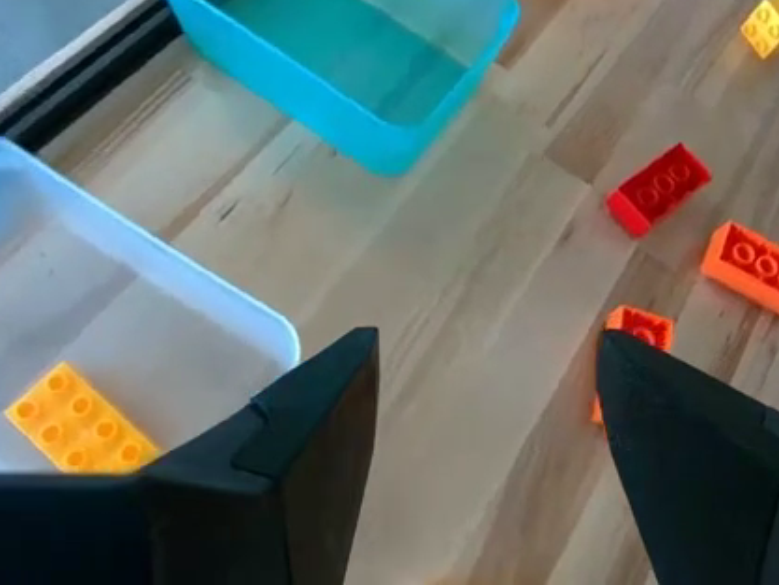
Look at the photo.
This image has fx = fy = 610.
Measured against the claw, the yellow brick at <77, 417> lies left.
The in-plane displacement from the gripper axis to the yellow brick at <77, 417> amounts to 17.8 cm to the left and 10.9 cm down.
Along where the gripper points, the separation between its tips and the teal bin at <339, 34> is 34.3 cm.
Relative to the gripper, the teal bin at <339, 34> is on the left.
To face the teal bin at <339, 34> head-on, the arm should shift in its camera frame up.
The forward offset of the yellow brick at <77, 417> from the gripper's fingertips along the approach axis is 13.6 cm.
